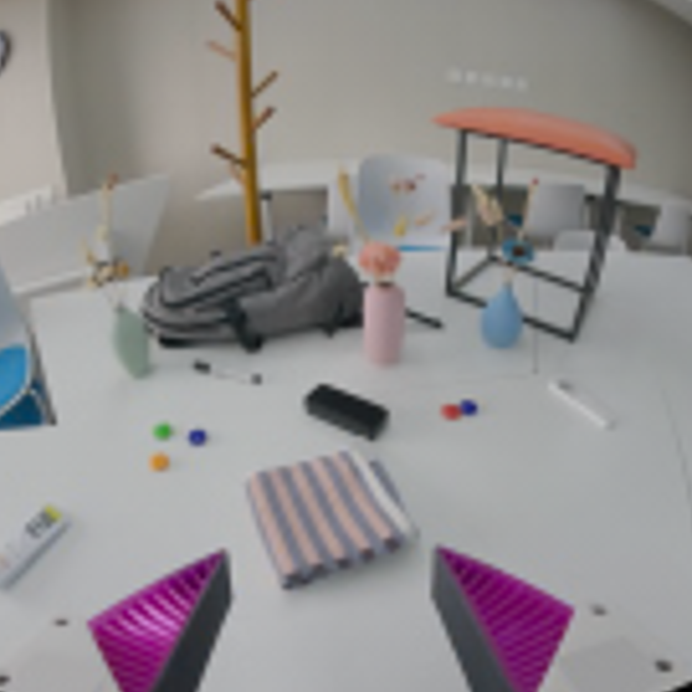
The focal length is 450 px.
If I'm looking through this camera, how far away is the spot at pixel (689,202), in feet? About 9.1 ft
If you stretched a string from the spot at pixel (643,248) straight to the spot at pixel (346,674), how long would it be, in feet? About 11.8 ft
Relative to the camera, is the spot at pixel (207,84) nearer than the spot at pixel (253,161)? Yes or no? No
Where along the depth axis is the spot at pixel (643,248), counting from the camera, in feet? About 9.4 ft
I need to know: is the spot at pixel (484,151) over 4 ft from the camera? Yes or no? Yes
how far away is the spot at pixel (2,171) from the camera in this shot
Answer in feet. About 6.3 ft
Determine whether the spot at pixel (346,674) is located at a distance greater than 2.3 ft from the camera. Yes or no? No
